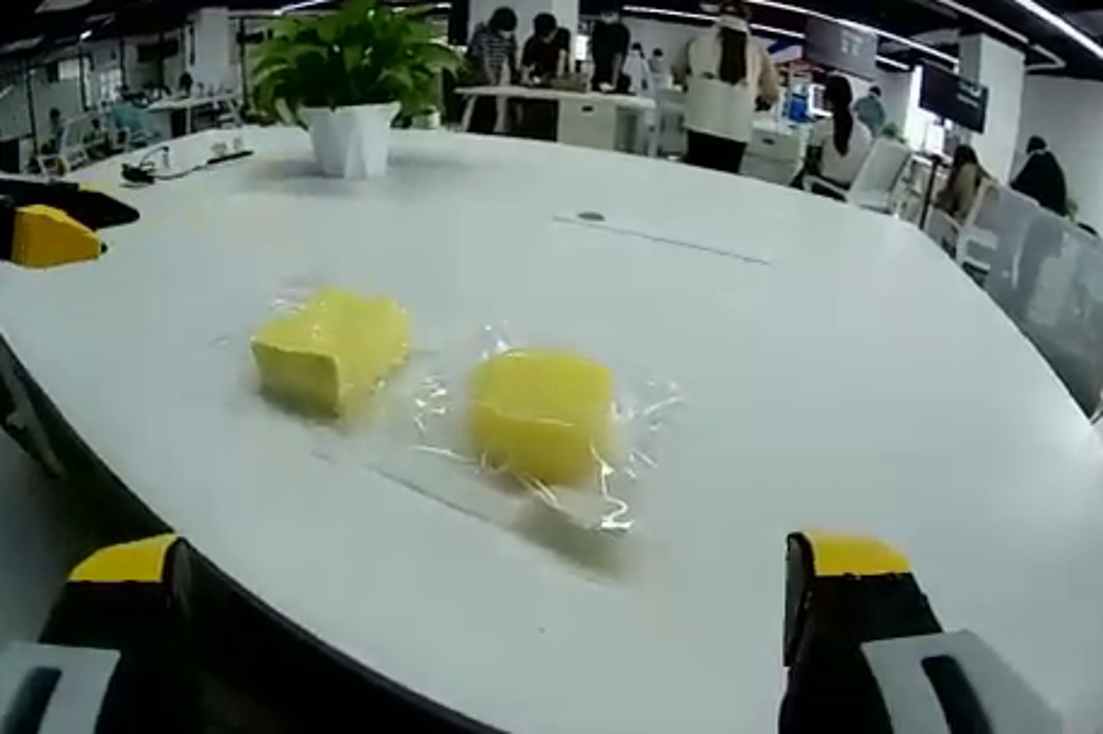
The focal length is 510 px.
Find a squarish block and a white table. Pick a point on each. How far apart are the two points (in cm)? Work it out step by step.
Squarish block: at (333, 347), depth ≈ 29.6 cm
White table: at (848, 405), depth ≈ 31.3 cm
Offset across the image ≈ 37.0 cm
Depth offset = 31.3 - 29.6 = 1.7 cm
Distance = sqrt(offset across the image^2 + depth offset^2) = sqrt(37.0^2 + 1.7^2) = 37.0 cm
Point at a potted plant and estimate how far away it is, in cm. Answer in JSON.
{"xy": [357, 61], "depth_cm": 71.5}
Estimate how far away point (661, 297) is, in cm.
46.3
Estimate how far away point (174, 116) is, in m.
4.830
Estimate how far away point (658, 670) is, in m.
0.162
